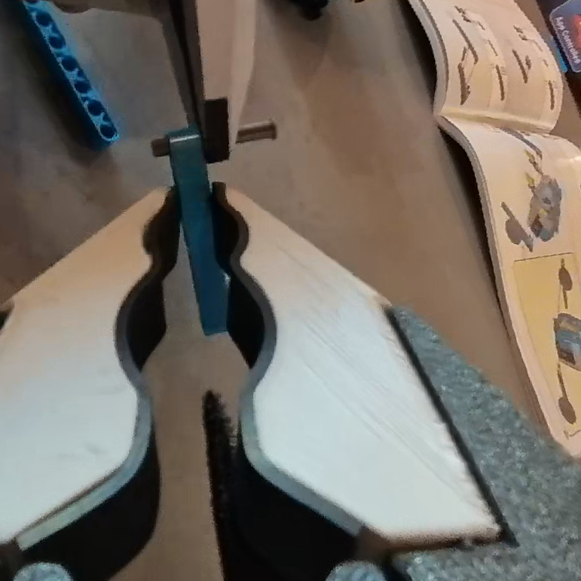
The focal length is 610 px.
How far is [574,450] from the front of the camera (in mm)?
324

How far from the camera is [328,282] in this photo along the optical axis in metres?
0.10

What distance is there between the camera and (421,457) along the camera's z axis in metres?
0.08

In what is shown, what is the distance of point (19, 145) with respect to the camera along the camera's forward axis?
6.57 inches

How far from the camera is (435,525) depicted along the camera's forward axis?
69mm

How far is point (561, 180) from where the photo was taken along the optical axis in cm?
38.2

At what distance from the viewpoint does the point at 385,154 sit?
11.65 inches

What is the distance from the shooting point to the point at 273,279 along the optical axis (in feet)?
0.33
